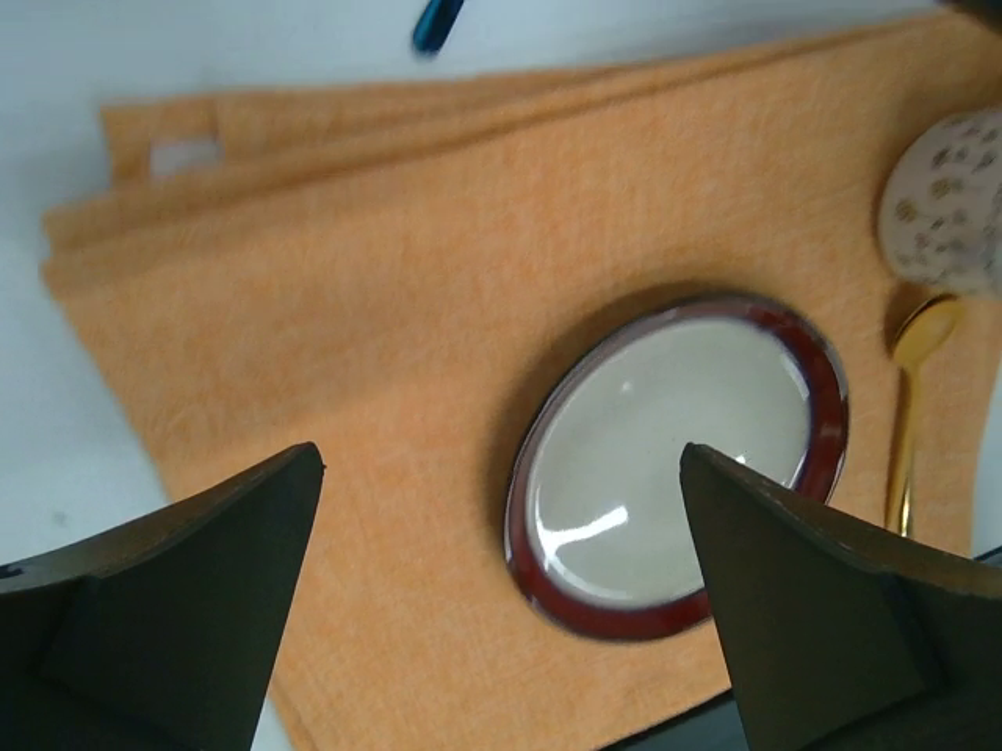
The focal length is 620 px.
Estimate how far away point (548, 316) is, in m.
0.277
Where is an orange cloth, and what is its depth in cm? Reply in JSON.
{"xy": [387, 312], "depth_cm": 24.7}
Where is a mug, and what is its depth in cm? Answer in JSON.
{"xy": [941, 204], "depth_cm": 28.2}
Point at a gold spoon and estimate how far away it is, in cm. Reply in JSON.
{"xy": [933, 321], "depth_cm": 34.0}
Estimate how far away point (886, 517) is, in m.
0.410
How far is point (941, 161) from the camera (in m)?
0.284
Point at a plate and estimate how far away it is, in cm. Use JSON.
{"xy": [731, 374], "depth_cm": 31.6}
